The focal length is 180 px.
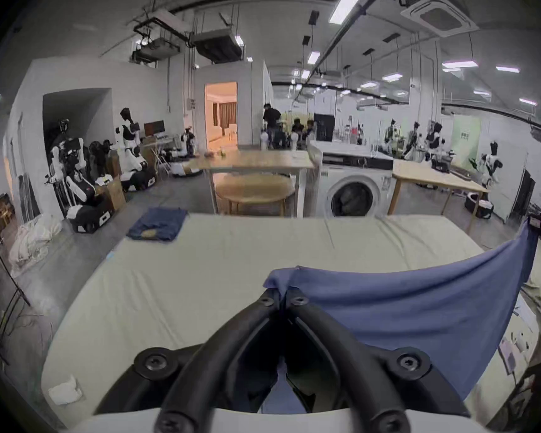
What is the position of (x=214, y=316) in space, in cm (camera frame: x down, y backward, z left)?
(27.4, -43.2, 15.7)

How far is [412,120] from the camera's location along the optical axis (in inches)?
170.63

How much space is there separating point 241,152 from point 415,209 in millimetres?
2783

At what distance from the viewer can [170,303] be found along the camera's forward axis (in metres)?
0.448

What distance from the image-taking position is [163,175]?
359.2cm

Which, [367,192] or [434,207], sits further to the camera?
[434,207]

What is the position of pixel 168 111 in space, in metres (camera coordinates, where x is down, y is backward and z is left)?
(-3.220, -4.418, 3.232)

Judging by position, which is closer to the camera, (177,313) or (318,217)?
(177,313)

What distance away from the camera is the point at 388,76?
468.3 cm

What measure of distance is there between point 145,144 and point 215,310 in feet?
15.537

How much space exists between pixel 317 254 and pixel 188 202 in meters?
2.158

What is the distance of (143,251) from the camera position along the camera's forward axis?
0.626m

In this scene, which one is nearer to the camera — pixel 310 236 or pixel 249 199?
pixel 310 236

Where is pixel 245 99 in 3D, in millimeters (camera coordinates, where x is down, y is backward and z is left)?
(-3784, -4980, 870)

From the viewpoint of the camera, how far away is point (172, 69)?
147.47 inches

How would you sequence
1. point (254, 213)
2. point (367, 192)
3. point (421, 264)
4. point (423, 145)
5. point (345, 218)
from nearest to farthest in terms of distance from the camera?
1. point (421, 264)
2. point (345, 218)
3. point (367, 192)
4. point (254, 213)
5. point (423, 145)

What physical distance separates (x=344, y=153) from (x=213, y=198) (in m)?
1.189

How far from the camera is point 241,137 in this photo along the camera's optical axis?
18.416 ft

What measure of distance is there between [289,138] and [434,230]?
2.173m

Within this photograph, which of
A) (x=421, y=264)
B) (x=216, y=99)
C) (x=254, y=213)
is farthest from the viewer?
(x=216, y=99)

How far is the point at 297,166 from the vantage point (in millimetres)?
1195

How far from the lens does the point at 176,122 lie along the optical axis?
15.095ft

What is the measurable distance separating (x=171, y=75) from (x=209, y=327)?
21.234 ft
